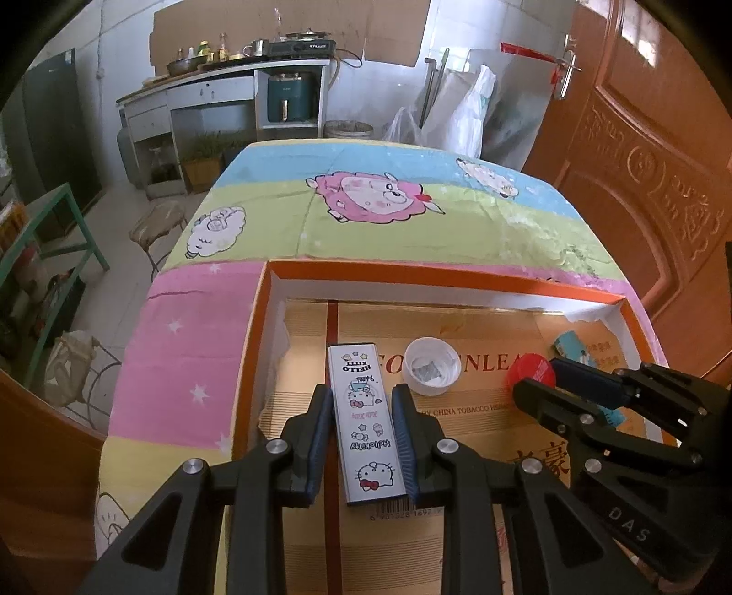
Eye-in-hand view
Looking at the point at x=408, y=447 and the point at x=416, y=99, the one further back is the point at x=416, y=99.
Looking at the point at x=348, y=363 and the point at x=344, y=315, the one further back is the point at x=344, y=315.
Looking at the point at x=239, y=99 and the point at x=330, y=475, the one further back is the point at x=239, y=99.
